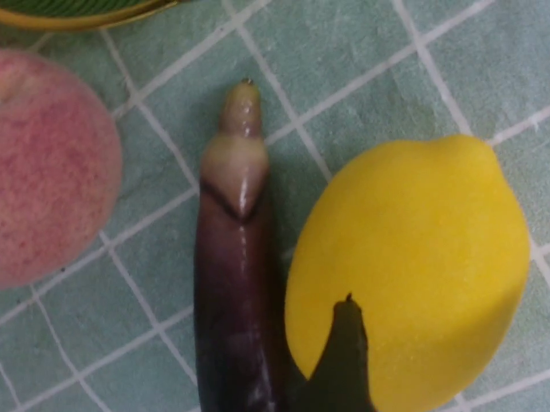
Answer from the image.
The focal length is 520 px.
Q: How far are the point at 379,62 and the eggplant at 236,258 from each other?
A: ~0.080 meters.
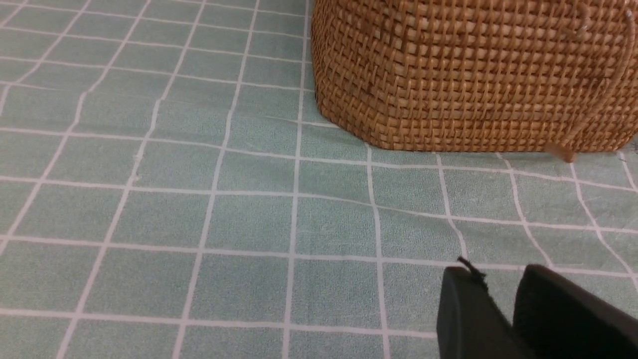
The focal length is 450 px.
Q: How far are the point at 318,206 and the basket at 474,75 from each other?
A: ~0.120 meters.
